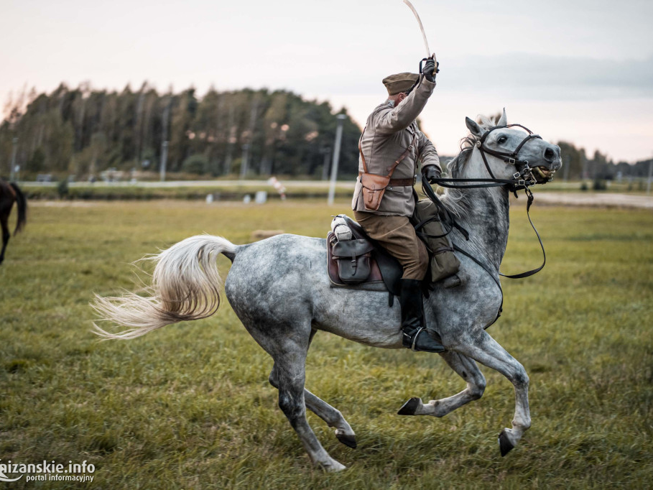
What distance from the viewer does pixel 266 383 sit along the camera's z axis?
21.2 feet

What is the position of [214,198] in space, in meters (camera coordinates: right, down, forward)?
(-10.68, -4.42, 51.86)

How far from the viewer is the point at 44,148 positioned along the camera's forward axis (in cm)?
7315

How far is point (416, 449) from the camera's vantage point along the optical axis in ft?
16.3

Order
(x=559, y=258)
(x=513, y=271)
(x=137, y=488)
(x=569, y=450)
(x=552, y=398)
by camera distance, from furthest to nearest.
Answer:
(x=559, y=258) → (x=513, y=271) → (x=552, y=398) → (x=569, y=450) → (x=137, y=488)

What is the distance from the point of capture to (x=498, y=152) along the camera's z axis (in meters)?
4.74

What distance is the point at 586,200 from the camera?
44.0 m

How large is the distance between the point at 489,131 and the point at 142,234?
1748 centimetres

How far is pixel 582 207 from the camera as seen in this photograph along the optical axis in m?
41.9

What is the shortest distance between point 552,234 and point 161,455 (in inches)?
888

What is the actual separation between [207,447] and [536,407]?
3529mm

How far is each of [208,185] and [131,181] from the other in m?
10.9

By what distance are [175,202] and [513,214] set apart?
90.9 ft

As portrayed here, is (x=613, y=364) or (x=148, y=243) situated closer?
(x=613, y=364)

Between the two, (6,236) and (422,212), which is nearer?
(422,212)

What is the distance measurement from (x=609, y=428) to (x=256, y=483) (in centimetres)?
356

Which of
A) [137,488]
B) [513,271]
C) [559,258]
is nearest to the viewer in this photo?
[137,488]

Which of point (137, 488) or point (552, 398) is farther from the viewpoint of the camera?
point (552, 398)

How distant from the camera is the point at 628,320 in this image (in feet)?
30.9

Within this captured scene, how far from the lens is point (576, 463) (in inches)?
188

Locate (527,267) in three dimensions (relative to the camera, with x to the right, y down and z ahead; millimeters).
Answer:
(5475, 616, 14742)

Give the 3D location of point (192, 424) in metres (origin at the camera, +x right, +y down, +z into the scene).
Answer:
(-1.32, 1.76, 5.36)

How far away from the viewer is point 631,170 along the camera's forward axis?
37.2 m
